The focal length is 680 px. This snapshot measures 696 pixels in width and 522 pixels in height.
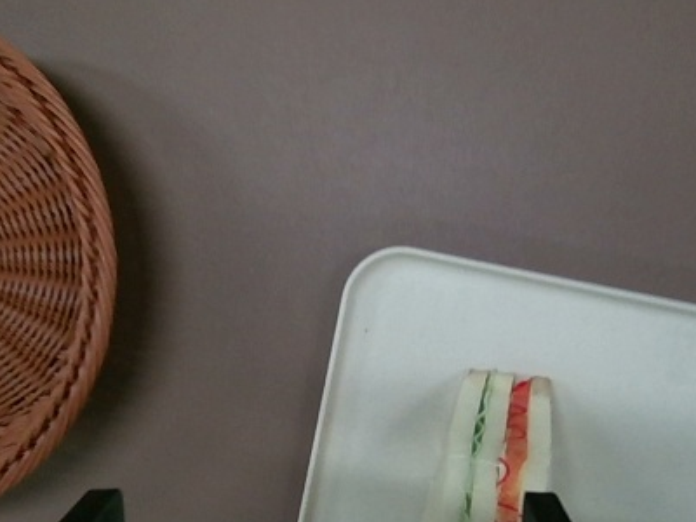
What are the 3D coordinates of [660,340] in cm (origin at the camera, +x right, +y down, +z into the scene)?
(17.1, 4.3, 36.0)

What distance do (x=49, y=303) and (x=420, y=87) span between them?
25.4 cm

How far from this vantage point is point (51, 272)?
41.1 cm

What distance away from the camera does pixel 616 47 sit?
1.205 ft

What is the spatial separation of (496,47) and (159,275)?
239 mm

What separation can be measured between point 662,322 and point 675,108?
117 mm

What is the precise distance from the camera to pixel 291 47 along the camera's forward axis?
0.402 metres

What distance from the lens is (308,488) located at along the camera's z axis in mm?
387

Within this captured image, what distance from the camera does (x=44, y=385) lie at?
415 millimetres

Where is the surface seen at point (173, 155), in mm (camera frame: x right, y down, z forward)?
(-105, -63, 414)

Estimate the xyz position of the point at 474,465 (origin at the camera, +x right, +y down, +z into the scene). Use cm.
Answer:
(6.4, 10.3, 33.3)

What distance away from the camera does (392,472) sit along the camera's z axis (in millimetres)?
387

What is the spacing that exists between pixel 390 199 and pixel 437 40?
94 millimetres

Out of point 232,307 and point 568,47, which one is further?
point 232,307

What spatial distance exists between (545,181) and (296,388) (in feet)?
0.612

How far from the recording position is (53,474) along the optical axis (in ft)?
1.402

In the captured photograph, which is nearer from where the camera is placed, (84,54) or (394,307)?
(394,307)

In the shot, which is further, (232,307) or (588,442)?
(232,307)

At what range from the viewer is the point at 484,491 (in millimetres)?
322

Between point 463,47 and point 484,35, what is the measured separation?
0.044ft

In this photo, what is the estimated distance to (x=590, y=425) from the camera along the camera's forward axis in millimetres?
367
